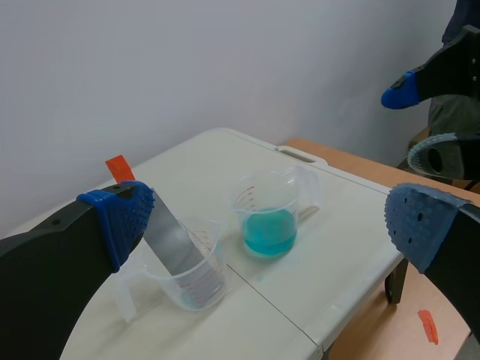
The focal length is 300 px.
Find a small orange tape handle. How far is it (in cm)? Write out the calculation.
Pixel: (117, 164)
Edge pixels: (113, 174), (128, 165)
Size in the image = sqrt((128 - 113)^2 + (174 - 165)^2) = 17 px
Actual size: about 1.8 cm
Distance = focal length * actual size / size in the image = 300 * 1.8 / 17 = 31.8 cm
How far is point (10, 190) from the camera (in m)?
0.623
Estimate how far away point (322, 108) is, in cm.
119.8
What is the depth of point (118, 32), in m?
0.644
